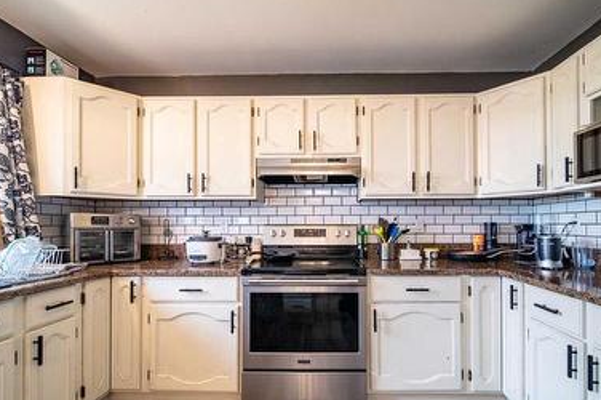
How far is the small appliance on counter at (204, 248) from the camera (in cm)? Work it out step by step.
Edges: (185, 248), (225, 248)
Physical size ≈ 27.4 cm
Size in pixels = 225 - 185 = 40 px
Focal length ≈ 360 px
Distance = focal length · physical size / size in pixels = 360 · 27.4 / 40 = 246.6 cm
